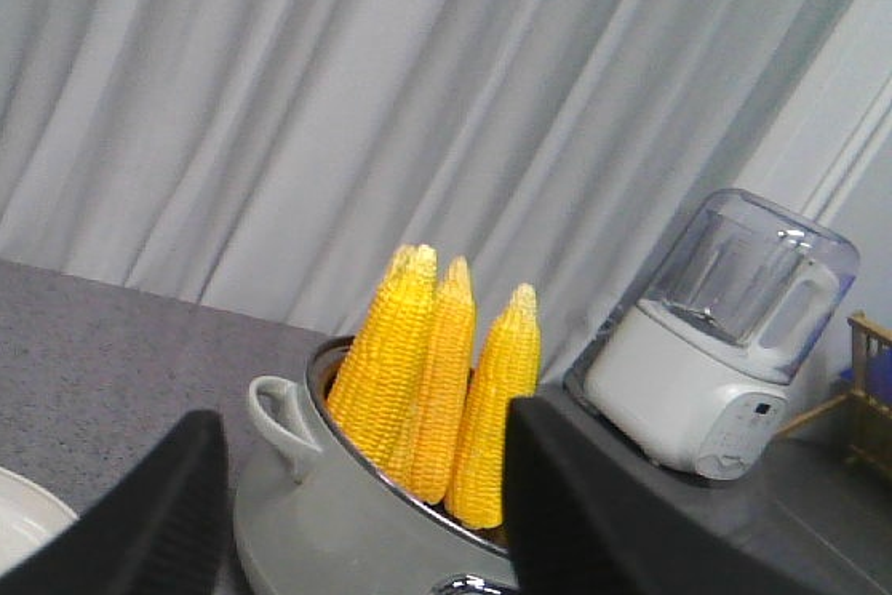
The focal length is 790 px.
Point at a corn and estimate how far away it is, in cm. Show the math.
Location: (378, 378)
Edge pixels: (351, 347), (422, 363)
Apparent size = sqrt((422 - 351)^2 + (363 - 347)^2) = 73 px
True size ≈ 4.6 cm
Distance = focal length * true size / apparent size = 790 * 4.6 / 73 = 49.8 cm
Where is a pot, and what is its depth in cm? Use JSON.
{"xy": [365, 575], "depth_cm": 42.6}
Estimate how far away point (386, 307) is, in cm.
48.5
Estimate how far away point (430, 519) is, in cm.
41.4
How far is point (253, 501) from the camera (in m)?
0.493
